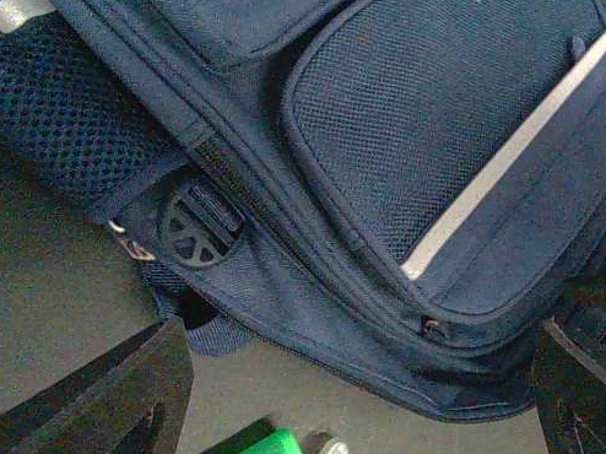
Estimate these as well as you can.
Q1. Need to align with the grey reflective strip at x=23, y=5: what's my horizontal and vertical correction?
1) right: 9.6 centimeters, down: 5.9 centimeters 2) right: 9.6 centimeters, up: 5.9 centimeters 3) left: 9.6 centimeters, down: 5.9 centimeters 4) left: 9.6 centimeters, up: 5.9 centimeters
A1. 4

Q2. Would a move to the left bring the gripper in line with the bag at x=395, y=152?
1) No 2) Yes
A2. 1

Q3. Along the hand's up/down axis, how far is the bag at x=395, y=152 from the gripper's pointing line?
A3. up: 0.1 centimeters

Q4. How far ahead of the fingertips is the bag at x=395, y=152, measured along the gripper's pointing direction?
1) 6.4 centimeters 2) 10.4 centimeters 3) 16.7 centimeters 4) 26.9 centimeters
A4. 2

